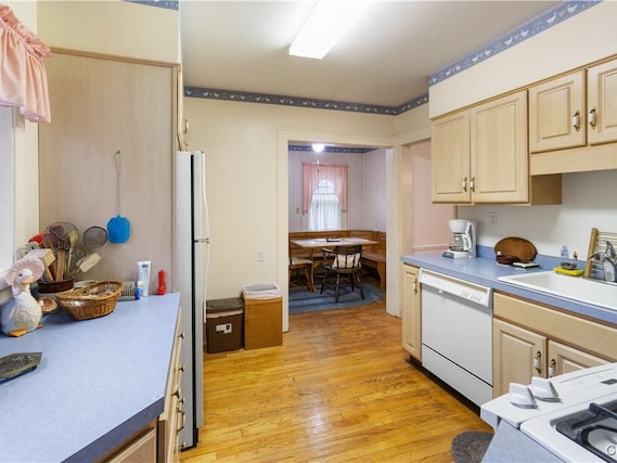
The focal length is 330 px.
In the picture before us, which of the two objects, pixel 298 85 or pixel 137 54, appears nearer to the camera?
pixel 137 54

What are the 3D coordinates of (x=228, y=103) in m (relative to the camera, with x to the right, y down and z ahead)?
(-0.83, -1.32, 3.35)

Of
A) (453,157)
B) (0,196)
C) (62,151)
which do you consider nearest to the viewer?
(0,196)

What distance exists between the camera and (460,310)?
2.25m

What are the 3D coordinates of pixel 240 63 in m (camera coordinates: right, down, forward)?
(-0.58, -1.43, 2.77)

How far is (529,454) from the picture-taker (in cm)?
58

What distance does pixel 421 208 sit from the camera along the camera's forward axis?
4.13 m

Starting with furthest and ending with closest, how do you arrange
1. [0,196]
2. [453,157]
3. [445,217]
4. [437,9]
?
1. [445,217]
2. [453,157]
3. [437,9]
4. [0,196]

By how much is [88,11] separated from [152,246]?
1.26 m

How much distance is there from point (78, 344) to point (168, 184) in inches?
37.3

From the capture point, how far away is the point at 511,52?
88.5 inches

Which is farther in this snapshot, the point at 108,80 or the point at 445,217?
the point at 445,217

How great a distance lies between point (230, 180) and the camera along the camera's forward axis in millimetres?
3364

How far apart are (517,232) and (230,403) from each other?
8.09 feet

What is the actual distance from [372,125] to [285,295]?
2215mm

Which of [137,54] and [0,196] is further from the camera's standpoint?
[137,54]

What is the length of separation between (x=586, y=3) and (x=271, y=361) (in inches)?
128

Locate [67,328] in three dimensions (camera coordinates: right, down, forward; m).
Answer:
(-0.97, 0.39, 1.29)

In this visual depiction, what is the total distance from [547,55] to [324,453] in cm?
268

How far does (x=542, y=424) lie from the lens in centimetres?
63

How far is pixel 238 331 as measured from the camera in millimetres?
3125

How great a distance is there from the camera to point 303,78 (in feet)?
10.2

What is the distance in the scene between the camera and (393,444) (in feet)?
6.18
